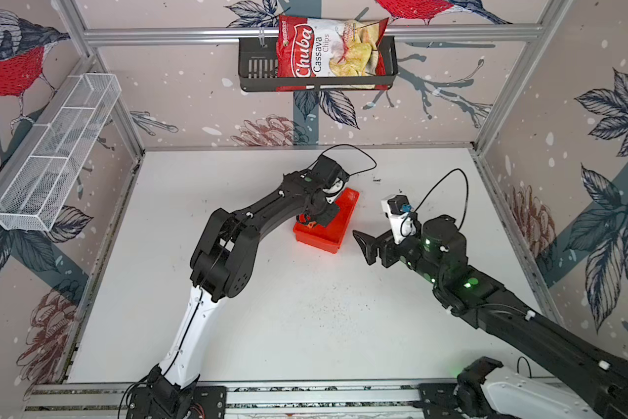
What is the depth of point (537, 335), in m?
0.50
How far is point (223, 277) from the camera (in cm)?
58.3
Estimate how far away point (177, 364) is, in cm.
63.5
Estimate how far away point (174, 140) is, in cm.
125.4
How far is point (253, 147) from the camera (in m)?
1.27
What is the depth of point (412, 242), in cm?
69.7
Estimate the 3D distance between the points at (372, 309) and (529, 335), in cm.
41.5
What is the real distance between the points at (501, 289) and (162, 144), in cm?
108.3
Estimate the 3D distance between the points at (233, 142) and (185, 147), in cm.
16.9
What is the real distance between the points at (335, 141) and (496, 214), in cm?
54.9
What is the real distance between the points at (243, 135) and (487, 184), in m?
0.82
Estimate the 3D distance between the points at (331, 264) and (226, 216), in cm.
44.4
